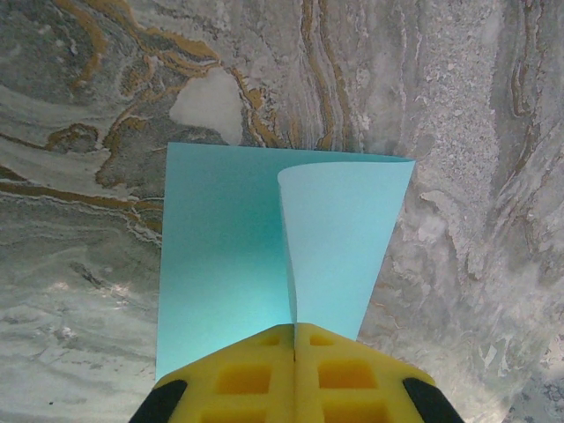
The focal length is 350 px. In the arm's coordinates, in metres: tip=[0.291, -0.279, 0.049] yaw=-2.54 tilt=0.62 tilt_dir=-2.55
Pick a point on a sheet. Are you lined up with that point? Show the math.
Sheet: at (225, 247)
Going straight down, the gripper lands at: (235, 282)
Error right in the picture ≈ -0.002 m
Error up in the picture ≈ 0.015 m
Picture right, in the arm's axes = (cos(yaw), sin(yaw)) = (cos(-2.54), sin(-2.54)) = (-0.824, -0.566)
Picture up, in the arm's axes = (-sin(yaw), cos(yaw)) = (0.566, -0.824)
Move = error right × picture right + error up × picture up = -0.002 × (-0.824, -0.566) + 0.015 × (0.566, -0.824) = (0.010, -0.011) m
New position = tip + move = (0.291, -0.279) + (0.010, -0.011) = (0.301, -0.290) m
Distance to move = √(0.010² + (-0.011)²) = 0.015 m
Lined up (within 0.02 m)? 0.015 < 0.02, so yes
